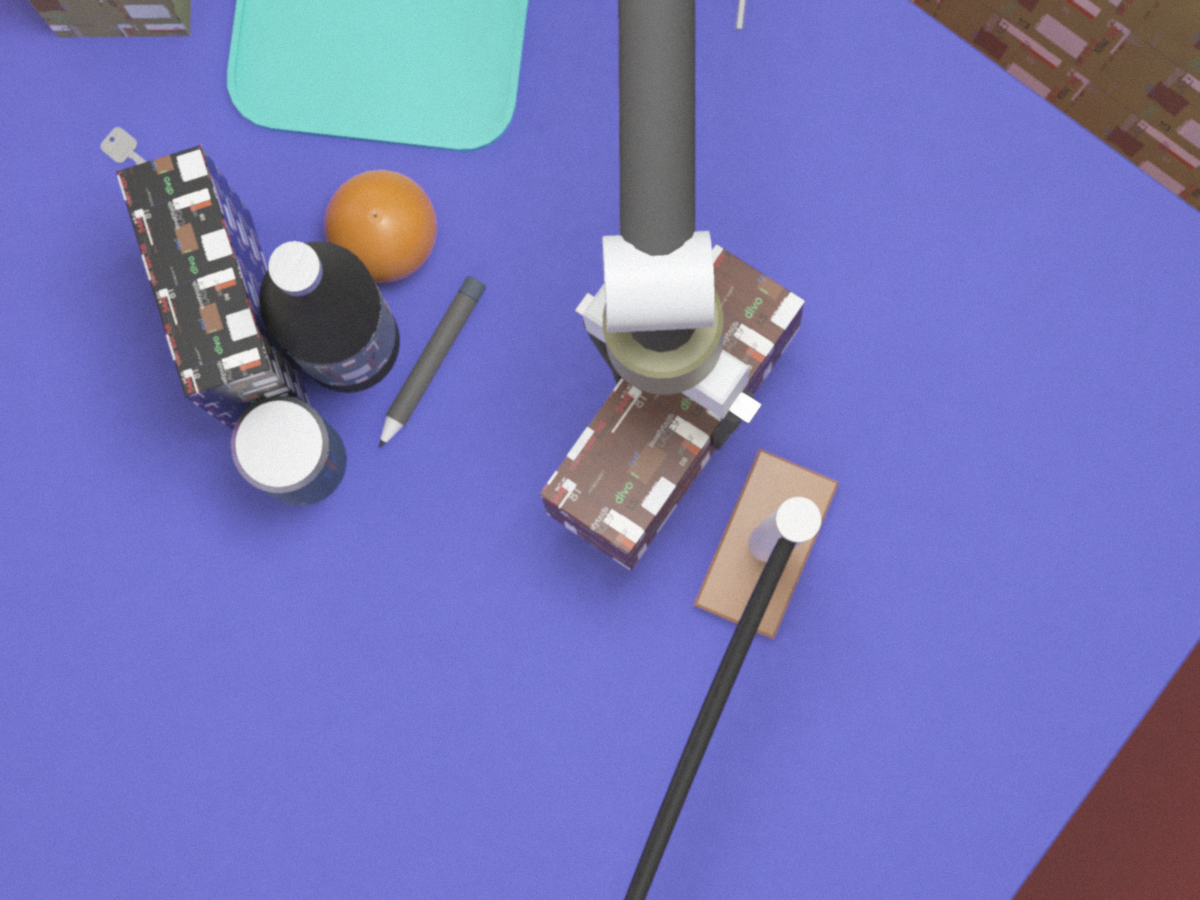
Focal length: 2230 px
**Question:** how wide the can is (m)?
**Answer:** about 0.06 metres

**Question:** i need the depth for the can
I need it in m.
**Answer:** about 1.50 metres

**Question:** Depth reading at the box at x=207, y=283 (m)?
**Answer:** about 1.42 metres

